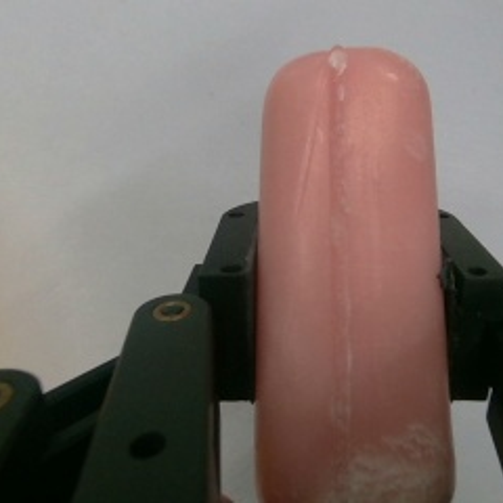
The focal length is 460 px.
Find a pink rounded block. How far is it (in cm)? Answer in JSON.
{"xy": [353, 413], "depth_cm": 7.4}
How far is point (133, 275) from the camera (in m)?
0.165
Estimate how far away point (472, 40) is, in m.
0.198
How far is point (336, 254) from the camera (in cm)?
8.1
